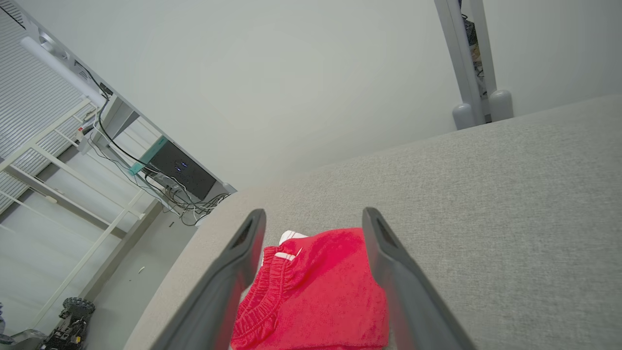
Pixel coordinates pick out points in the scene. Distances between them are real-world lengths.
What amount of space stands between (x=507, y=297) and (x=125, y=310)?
6.186 ft

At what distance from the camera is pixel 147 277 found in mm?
1511

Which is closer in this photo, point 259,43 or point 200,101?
point 259,43

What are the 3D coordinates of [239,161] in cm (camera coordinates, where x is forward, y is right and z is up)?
(91.2, -27.2, 12.4)

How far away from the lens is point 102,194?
6.465 ft

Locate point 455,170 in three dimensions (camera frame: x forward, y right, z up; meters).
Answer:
(0.272, 0.166, 0.027)

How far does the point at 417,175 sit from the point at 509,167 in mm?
94

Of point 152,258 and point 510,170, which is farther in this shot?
point 152,258

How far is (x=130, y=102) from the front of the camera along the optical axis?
0.84 metres

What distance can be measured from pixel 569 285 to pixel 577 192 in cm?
8.0

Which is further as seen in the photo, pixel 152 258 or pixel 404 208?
pixel 152 258

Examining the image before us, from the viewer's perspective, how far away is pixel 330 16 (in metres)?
0.47

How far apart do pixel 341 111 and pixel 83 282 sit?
2.44 metres

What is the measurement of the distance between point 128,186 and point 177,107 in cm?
180.8

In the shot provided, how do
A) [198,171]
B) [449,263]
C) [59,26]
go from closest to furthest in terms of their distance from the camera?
1. [449,263]
2. [59,26]
3. [198,171]

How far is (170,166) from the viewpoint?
1.52 meters

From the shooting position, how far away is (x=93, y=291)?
1.81m

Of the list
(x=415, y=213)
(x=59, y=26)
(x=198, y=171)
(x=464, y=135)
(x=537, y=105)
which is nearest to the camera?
(x=415, y=213)

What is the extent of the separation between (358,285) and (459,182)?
16.0 cm

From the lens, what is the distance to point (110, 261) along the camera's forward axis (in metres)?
1.92

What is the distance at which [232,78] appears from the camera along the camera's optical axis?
2.117 feet

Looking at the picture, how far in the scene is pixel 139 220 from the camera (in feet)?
6.93

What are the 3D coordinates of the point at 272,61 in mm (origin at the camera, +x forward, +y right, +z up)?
(580, -94, 323)
